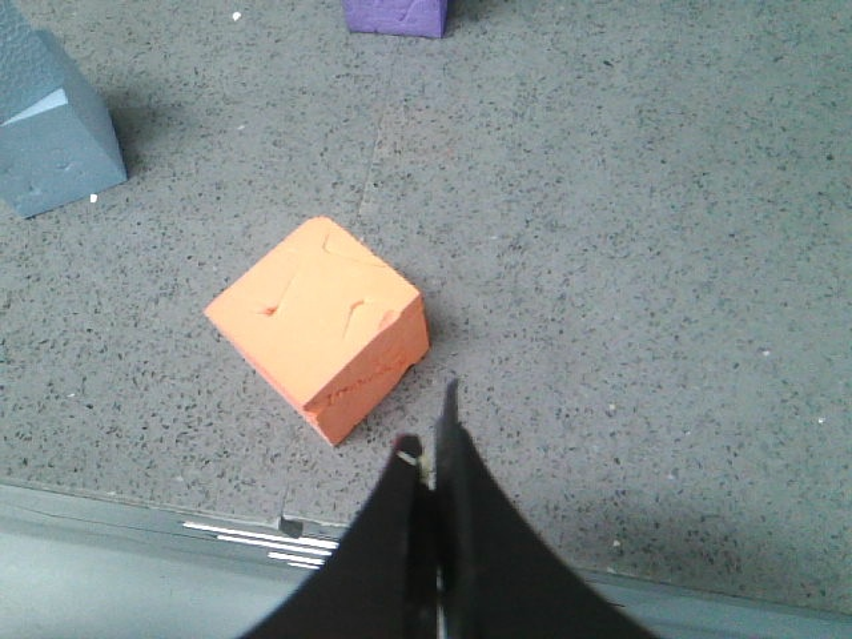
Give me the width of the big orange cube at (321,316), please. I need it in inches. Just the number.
3
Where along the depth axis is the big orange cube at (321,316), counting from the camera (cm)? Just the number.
25
